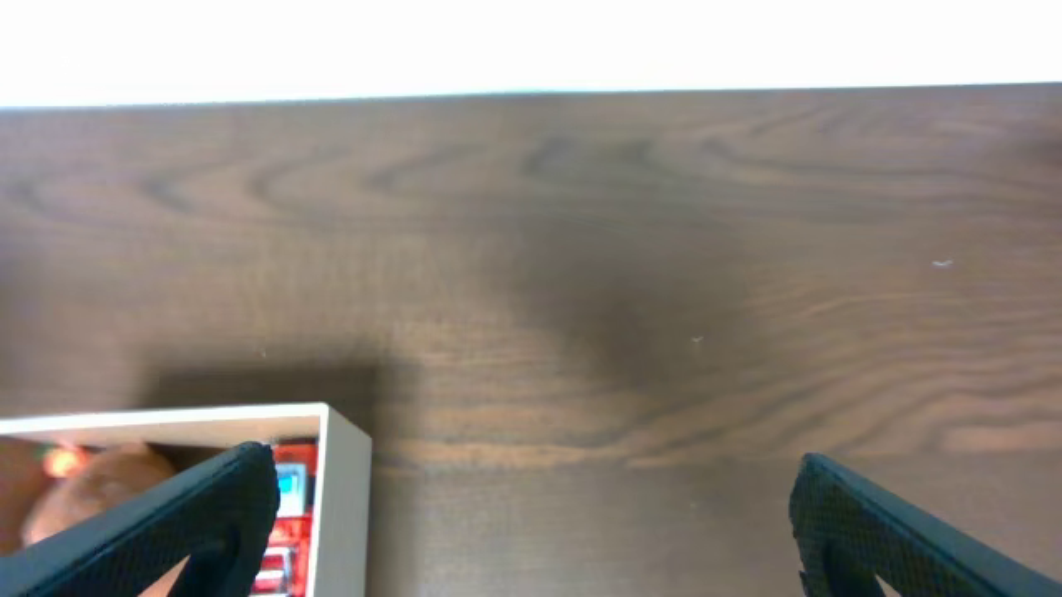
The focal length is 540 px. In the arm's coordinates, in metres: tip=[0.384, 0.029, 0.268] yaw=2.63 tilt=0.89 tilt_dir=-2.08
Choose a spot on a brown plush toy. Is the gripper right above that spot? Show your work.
Brown plush toy: at (126, 470)
Spot straight below the gripper: (530, 545)
Gap right in the picture ≈ -0.230 m
Gap up in the picture ≈ 0.035 m
Picture right, in the arm's axes = (cos(yaw), sin(yaw)) = (cos(2.63), sin(2.63)) = (-0.872, 0.490)
Picture up, in the arm's axes = (-sin(yaw), cos(yaw)) = (-0.490, -0.872)
Move = gap right · picture right + gap up · picture up = -0.230 · (-0.872, 0.490) + 0.035 · (-0.490, -0.872) = (0.183, -0.143) m
Goal = tip + move = (0.384, 0.029) + (0.183, -0.143) = (0.567, -0.114) m
Length of the move = √(0.183² + (-0.143)²) = 0.232 m
Lined up (within 0.02 m)? 0.232 ≥ 0.02, so no
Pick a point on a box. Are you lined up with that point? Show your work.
Box: at (223, 425)
Spot straight below the gripper: (530, 545)
Gap right in the picture ≈ -0.168 m
Gap up in the picture ≈ 0.056 m
Picture right, in the arm's axes = (cos(yaw), sin(yaw)) = (cos(2.63), sin(2.63)) = (-0.872, 0.490)
Picture up, in the arm's axes = (-sin(yaw), cos(yaw)) = (-0.490, -0.872)
Move = gap right · picture right + gap up · picture up = -0.168 · (-0.872, 0.490) + 0.056 · (-0.490, -0.872) = (0.119, -0.131) m
Goal = tip + move = (0.384, 0.029) + (0.119, -0.131) = (0.503, -0.102) m
Length of the move = √(0.119² + (-0.131)²) = 0.177 m
Lined up (within 0.02 m)? 0.177 ≥ 0.02, so no
